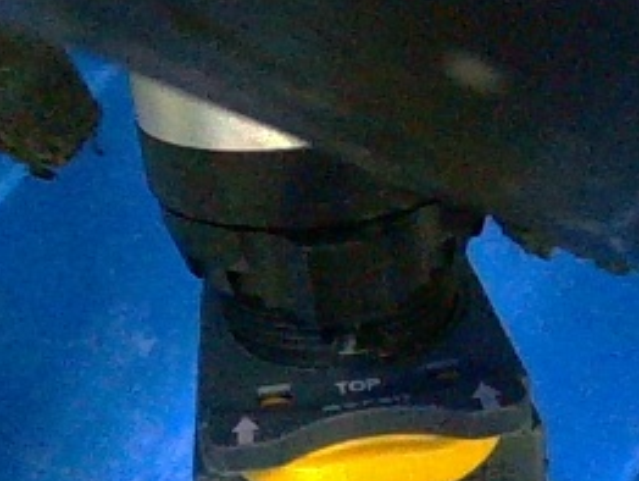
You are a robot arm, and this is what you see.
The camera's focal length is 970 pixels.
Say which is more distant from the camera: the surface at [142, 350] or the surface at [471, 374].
surface at [142, 350]
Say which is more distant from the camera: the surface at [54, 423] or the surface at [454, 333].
surface at [54, 423]
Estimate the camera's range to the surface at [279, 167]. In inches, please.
2.9
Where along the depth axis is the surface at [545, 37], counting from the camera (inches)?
2.3
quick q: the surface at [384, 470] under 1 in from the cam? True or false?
false
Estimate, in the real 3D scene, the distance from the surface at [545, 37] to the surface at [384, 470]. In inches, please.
1.4
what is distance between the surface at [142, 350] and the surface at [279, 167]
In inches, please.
10.6
